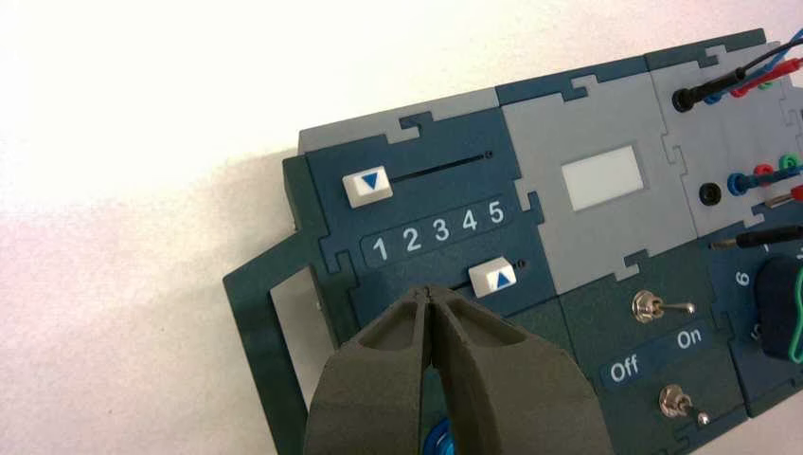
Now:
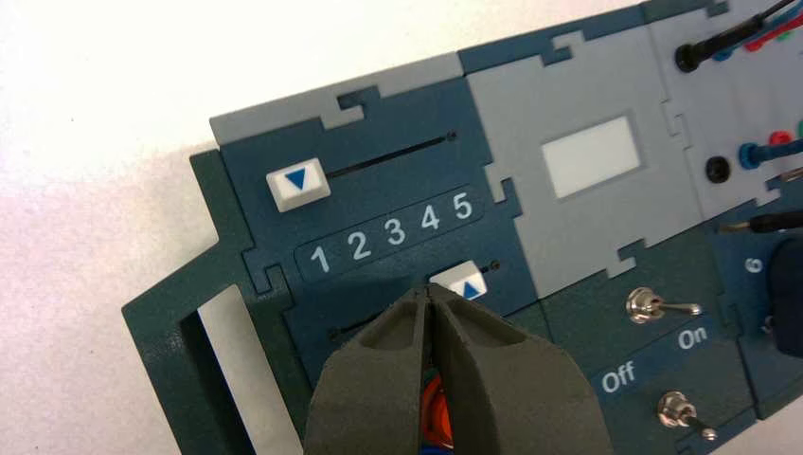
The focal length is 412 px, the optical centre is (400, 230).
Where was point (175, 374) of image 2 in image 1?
[261, 336]
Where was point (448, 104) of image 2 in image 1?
[486, 129]
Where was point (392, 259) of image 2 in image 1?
[438, 252]
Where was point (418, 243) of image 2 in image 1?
[459, 240]
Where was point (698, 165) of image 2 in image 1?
[693, 189]
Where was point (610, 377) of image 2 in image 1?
[617, 368]
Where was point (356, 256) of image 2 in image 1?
[409, 248]
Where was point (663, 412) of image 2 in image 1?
[664, 403]
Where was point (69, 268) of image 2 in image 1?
[149, 255]
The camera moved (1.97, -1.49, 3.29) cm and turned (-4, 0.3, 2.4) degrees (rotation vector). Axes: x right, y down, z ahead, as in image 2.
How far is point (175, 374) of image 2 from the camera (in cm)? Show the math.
Match in image 1: (261, 336)
Lens distortion: small
Without the rotation = (261, 336) rotated by (4, -0.3, -2.4) degrees = (265, 312)
Disparity in x = 265 - 175 = 90 px
Pixels from centre = 265 - 400 = -135 px
Depth = (focal length * move right - pixels from centre * move ahead) / disparity = (412 * 1.97 - (-135) * 3.29) / 90 = (811.64 - (-444.15)) / 90 = 1255.79 / 90 = 14.0 cm
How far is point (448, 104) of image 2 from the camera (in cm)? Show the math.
Match in image 1: (486, 129)
Lens distortion: small
Without the rotation = (486, 129) rotated by (4, -0.3, -2.4) degrees = (480, 94)
Disparity in x = 480 - 448 = 32 px
Pixels from centre = 480 - 400 = 80 px
Depth = (focal length * move right - pixels from centre * move ahead) / disparity = (412 * 1.97 - 80 * 3.29) / 32 = (811.64 - 263.2) / 32 = 548.44 / 32 = 17.1 cm
